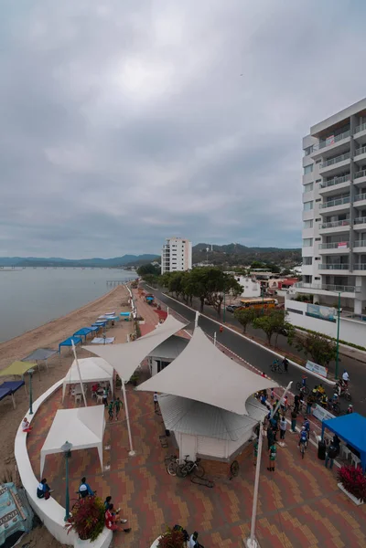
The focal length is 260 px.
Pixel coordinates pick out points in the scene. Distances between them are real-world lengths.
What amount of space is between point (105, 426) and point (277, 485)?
762cm

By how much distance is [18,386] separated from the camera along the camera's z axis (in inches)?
596

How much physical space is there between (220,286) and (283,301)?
22404mm

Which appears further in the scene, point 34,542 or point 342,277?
point 342,277

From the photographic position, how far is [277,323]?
22.1m

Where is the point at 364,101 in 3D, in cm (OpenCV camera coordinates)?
(1722, -1635, 2506)

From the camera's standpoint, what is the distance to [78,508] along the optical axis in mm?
7086

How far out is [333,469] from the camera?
9.70 m

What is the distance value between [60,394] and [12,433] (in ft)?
10.5

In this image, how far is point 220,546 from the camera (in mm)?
6773

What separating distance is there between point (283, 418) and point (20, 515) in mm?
9890

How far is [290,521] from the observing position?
7566 millimetres

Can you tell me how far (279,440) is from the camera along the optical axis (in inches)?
446

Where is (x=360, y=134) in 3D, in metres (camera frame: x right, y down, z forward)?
(17.04, -13.36, 25.31)

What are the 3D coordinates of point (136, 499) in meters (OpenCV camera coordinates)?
(-1.44, 7.04, 8.26)

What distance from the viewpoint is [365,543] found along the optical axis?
7.01 meters

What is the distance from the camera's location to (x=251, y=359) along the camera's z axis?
21.8m

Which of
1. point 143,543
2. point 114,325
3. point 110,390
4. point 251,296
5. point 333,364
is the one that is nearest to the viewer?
point 143,543

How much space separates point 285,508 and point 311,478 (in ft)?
6.14

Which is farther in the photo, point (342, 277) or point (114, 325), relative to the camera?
point (114, 325)

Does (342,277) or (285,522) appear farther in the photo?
(342,277)

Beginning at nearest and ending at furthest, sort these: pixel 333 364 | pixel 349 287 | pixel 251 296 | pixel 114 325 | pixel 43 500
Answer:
1. pixel 43 500
2. pixel 333 364
3. pixel 349 287
4. pixel 114 325
5. pixel 251 296

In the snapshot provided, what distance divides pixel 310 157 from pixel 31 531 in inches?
1448
